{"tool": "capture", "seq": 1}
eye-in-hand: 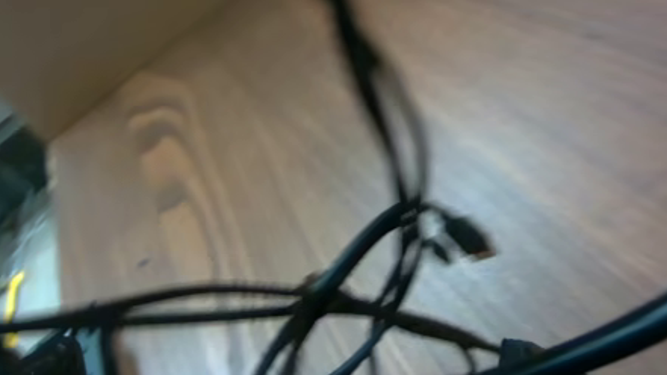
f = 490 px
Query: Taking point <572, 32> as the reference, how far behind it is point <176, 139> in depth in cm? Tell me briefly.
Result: About 16.6 cm.
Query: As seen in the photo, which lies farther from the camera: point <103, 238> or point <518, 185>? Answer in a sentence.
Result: The farther one is point <103, 238>.
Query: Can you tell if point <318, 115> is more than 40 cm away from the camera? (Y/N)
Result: Y.
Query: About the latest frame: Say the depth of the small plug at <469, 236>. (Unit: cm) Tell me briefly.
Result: Looks like 35.8 cm.
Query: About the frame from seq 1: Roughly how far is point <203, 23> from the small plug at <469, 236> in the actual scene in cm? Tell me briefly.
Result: approx 56.8 cm
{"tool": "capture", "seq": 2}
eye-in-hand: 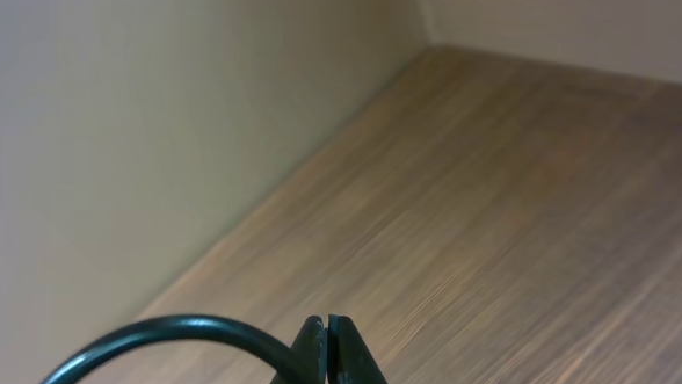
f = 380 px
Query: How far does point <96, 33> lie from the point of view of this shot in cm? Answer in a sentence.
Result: Point <96, 33> sits about 45.8 cm away.
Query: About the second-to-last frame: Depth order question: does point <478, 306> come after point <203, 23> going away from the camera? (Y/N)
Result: N.
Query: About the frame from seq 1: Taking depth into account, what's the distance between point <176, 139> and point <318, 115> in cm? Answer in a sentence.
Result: It's about 20.0 cm.
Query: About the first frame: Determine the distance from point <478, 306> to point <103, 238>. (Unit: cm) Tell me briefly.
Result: About 41.7 cm, straight-line.
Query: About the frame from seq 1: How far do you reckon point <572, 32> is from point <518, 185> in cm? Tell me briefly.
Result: About 15.8 cm.
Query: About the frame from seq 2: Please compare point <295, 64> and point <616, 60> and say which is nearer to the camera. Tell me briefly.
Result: Point <616, 60>, by the look of it.
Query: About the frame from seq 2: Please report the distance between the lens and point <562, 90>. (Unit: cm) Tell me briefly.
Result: Maybe 52.9 cm.
